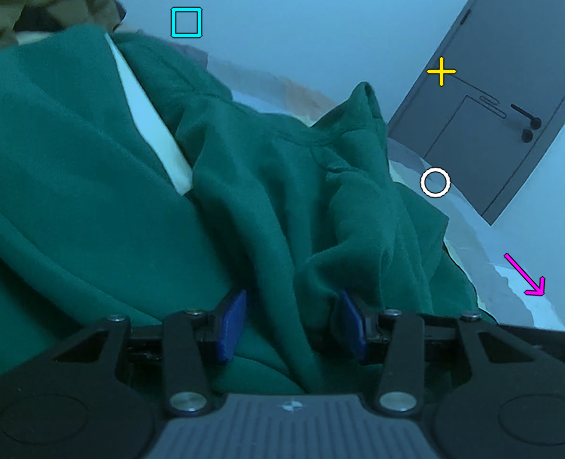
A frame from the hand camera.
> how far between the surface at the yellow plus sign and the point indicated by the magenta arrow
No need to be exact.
1528 mm
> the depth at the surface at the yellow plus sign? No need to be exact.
1692 mm
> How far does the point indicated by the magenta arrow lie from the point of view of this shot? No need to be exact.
591 mm
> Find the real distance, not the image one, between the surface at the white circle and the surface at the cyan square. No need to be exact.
1336 mm
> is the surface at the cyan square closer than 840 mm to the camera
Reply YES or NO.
NO
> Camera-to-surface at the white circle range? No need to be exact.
807 mm
